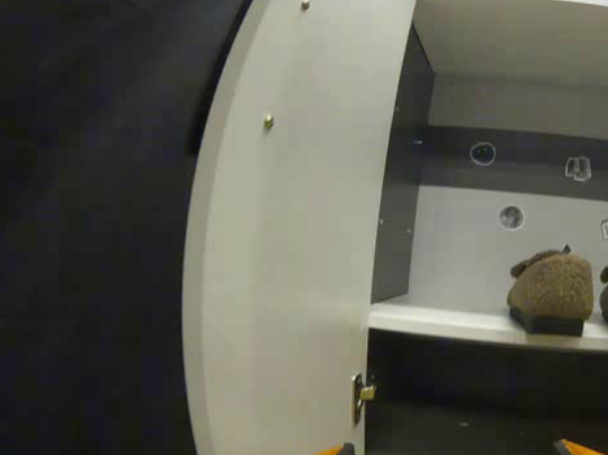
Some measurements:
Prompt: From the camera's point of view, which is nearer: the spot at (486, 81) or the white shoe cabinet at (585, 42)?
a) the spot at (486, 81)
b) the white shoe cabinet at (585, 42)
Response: b) the white shoe cabinet at (585, 42)

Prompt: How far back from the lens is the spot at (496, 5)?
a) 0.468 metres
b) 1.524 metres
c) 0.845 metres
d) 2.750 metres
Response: a) 0.468 metres

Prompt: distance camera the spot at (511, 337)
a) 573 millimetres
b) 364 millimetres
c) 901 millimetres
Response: b) 364 millimetres

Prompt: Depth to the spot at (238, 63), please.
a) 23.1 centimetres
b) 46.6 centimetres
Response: a) 23.1 centimetres

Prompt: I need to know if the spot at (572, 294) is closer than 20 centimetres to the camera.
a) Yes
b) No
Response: b) No

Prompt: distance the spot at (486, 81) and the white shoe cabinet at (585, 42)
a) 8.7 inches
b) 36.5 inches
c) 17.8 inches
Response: a) 8.7 inches

